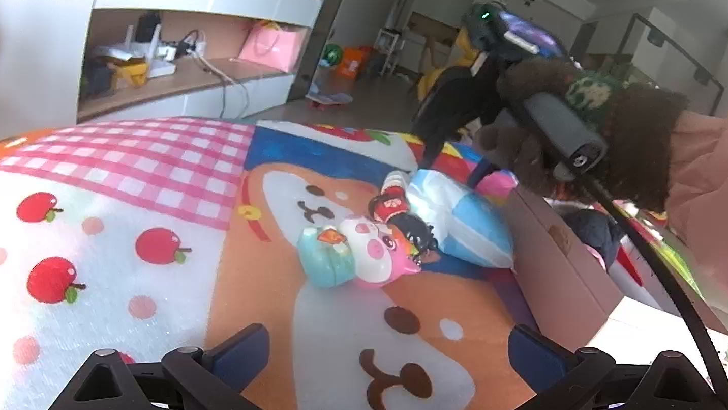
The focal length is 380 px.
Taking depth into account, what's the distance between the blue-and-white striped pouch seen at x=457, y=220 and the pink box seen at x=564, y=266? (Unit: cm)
8.8
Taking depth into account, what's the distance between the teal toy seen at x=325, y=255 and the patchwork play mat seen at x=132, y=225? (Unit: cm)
11.5
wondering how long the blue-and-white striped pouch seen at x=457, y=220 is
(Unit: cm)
9.6
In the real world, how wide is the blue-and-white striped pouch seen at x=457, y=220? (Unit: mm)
52
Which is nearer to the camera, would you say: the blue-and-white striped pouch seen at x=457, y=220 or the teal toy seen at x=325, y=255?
teal toy
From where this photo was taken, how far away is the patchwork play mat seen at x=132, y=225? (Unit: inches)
7.2
